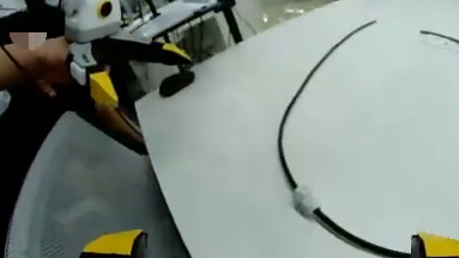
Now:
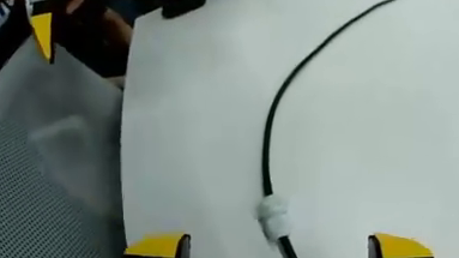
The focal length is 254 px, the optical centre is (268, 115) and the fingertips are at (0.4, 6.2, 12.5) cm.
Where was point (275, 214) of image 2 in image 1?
[305, 195]
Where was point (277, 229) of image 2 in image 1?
[310, 205]
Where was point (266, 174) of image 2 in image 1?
[289, 176]
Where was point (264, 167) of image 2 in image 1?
[286, 172]
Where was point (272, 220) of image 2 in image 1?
[305, 200]
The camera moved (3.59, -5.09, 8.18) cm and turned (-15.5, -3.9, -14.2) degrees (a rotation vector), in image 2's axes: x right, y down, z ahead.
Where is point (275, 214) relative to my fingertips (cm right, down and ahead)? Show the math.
Same point in image 1: (305, 195)
Lens distortion: small
With the camera's turn undone = (305, 195) rotated by (15.5, 3.9, 14.2) degrees = (309, 133)
Shift in y = 133 − 214 = -81 px
Pixels from centre = 133 − 115 = 18 px
Depth = (focal length × move down − pixels from centre × move ahead) / shift = (254 × (-5.09) − 18 × 8.18) / (-81) = (-1292.86 − 147.24) / (-81) = -1440.1 / (-81) = 17.8 cm
Right of the camera ≈ 0.5 cm
Down from the camera ≈ 7.3 cm
Offset = (right, down, depth) − fingertips = (0.5, 7.3, 17.8) − (0.4, 6.2, 12.5) = (0.1, 1.1, 5.3) cm
Between the fingers? no
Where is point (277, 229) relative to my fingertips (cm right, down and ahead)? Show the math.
Same point in image 1: (310, 205)
Lens distortion: small
With the camera's turn undone = (310, 205) rotated by (15.5, 3.9, 14.2) degrees = (311, 143)
Shift in y = 143 − 229 = -86 px
Pixels from centre = 143 − 115 = 28 px
Depth = (focal length × move down − pixels from centre × move ahead) / shift = (254 × (-5.09) − 28 × 8.18) / (-86) = (-1292.86 − 229.04) / (-86) = -1521.9 / (-86) = 17.7 cm
Right of the camera ≈ 0.6 cm
Down from the camera ≈ 8.6 cm
Offset = (right, down, depth) − fingertips = (0.6, 8.6, 17.7) − (0.4, 6.2, 12.5) = (0.2, 2.4, 5.2) cm
Between the fingers? no
